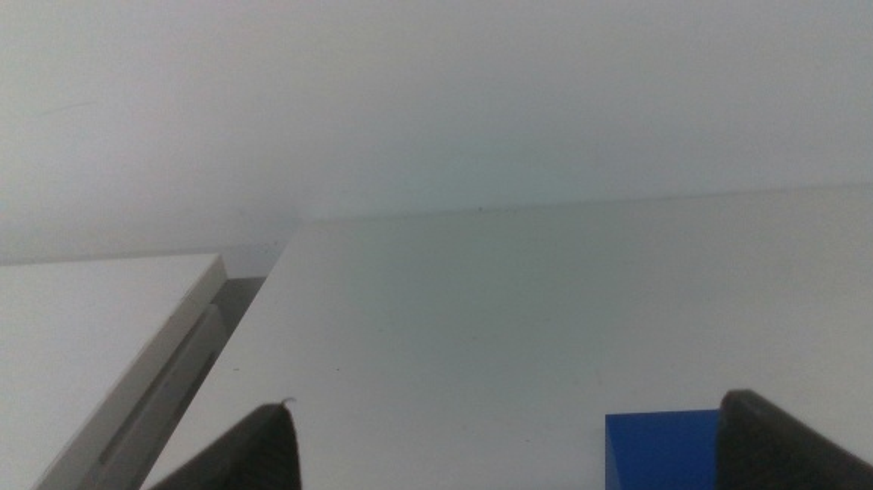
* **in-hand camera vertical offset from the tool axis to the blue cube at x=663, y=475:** Down by 10 centimeters.
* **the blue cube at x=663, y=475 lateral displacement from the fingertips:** Right by 7 centimeters.
